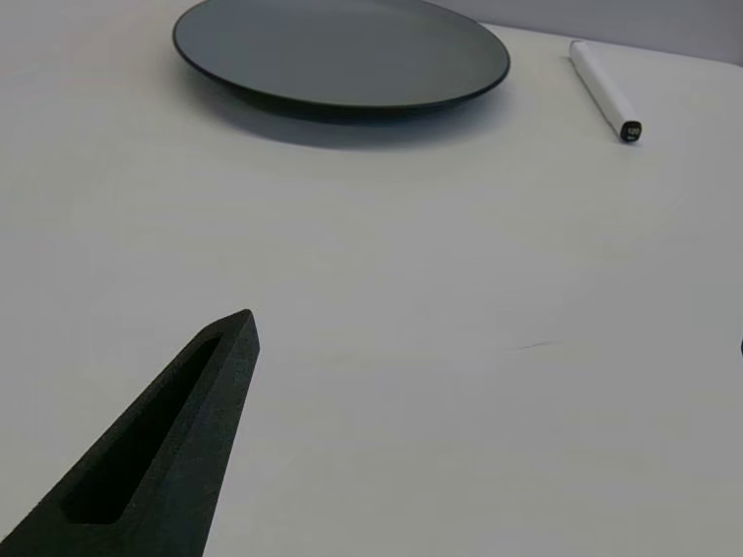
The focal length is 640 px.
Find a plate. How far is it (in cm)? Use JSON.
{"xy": [340, 49], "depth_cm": 46.3}
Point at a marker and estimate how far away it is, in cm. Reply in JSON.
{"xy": [605, 90], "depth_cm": 45.6}
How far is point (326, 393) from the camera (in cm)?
23.2
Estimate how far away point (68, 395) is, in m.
0.217
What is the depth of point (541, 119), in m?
0.439
